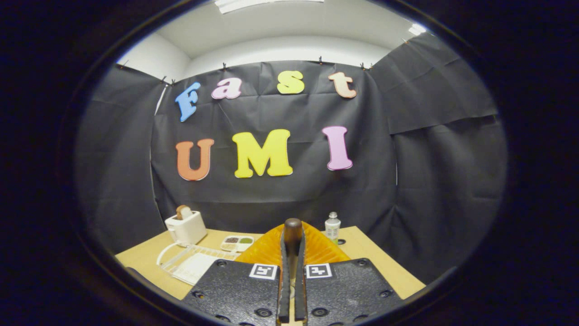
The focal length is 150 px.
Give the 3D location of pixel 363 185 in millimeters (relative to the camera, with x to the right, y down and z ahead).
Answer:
(462, 149, 880)

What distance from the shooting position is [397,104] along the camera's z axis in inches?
29.28

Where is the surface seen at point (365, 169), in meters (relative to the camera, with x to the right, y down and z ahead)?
(0.478, 0.022, 0.885)

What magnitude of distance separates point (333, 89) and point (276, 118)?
0.516m

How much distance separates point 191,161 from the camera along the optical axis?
31.22 inches

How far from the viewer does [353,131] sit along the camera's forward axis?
885 mm

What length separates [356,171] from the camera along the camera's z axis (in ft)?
2.906

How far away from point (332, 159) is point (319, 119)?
31.2 centimetres

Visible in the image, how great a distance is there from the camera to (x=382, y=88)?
85.2 centimetres

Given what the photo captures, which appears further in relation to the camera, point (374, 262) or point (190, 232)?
point (190, 232)

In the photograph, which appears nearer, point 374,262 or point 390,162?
point 374,262

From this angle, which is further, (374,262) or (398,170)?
(398,170)

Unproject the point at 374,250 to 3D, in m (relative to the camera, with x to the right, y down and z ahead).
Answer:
(0.339, 0.404, 0.438)

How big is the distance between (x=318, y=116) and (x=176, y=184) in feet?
3.684

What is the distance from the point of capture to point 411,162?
27.90 inches

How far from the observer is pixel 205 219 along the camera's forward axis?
78.8 cm

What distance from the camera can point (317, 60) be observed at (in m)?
0.942

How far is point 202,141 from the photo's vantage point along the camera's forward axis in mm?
805

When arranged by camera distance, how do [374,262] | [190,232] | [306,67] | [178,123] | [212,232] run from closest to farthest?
[374,262], [190,232], [212,232], [178,123], [306,67]

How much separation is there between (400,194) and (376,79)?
108.2 cm

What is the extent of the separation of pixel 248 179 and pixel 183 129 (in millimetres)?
641

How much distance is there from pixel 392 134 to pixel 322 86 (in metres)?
0.656

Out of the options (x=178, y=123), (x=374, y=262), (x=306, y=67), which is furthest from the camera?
(x=306, y=67)
